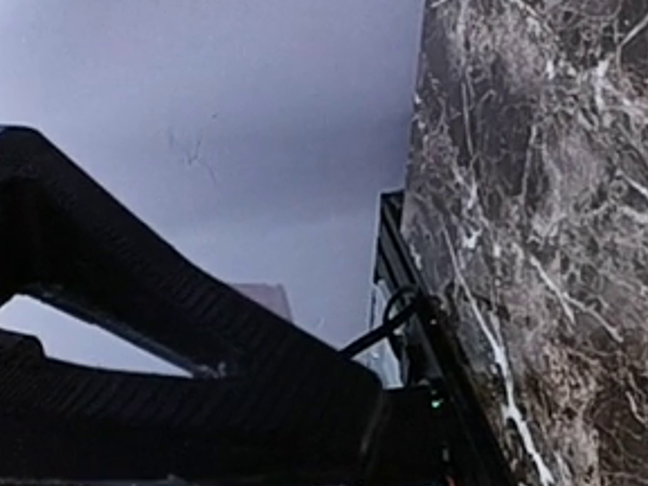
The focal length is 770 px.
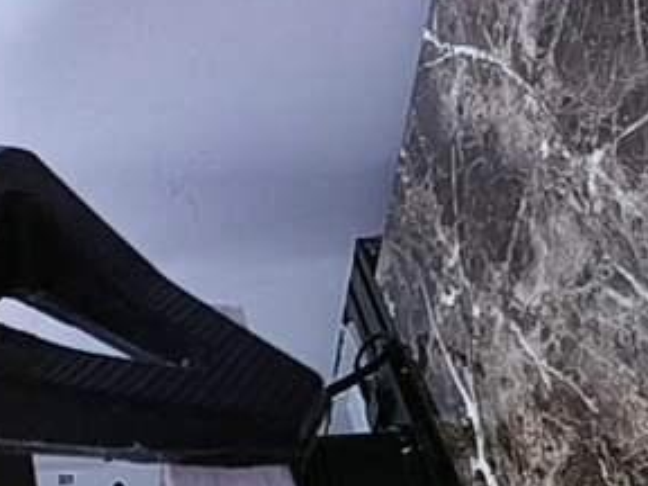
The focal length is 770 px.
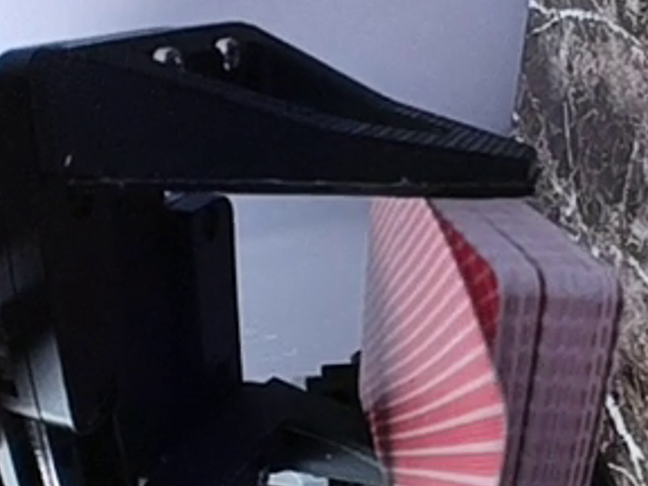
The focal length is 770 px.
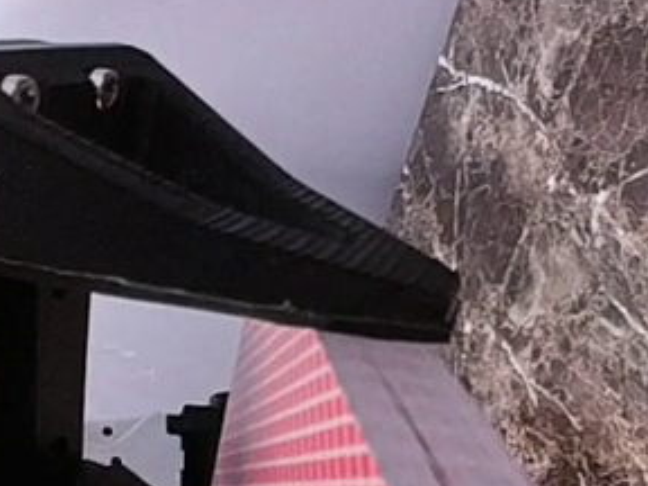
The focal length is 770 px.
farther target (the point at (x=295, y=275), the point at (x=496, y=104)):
the point at (x=496, y=104)
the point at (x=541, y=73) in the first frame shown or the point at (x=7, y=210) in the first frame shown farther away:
the point at (x=541, y=73) in the first frame shown
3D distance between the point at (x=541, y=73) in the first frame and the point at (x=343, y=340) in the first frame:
40.8 centimeters
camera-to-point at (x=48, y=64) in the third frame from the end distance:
49.6 centimeters
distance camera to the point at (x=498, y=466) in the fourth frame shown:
6.8 centimeters
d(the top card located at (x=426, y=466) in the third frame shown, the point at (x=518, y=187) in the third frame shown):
4.6 centimeters
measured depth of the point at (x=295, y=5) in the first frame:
50.5 centimeters
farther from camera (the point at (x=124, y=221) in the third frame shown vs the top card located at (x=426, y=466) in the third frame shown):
the point at (x=124, y=221) in the third frame shown
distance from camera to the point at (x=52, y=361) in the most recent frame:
14.6 centimeters
